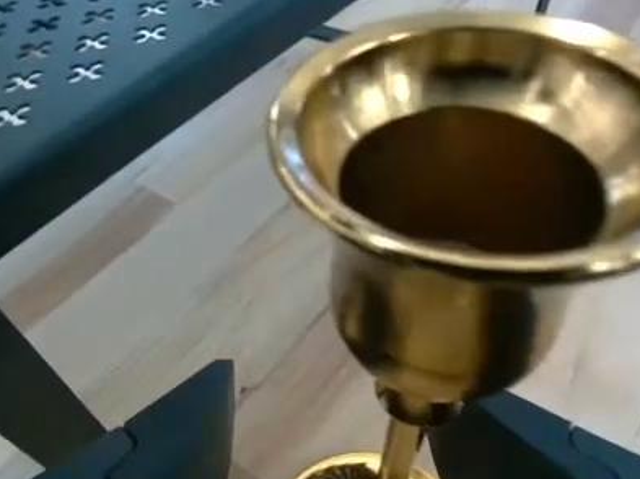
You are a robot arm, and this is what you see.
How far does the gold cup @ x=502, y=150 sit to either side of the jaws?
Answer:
right: 1.9 cm
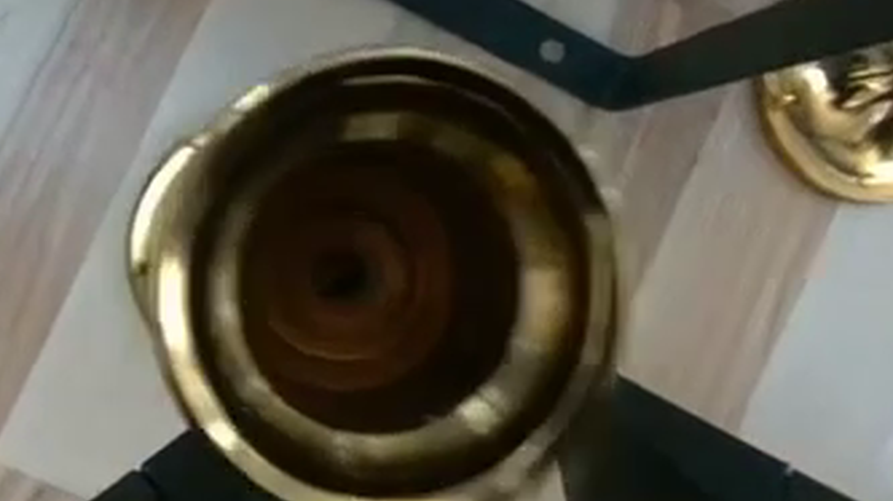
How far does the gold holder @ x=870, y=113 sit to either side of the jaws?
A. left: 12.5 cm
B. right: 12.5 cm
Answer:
B
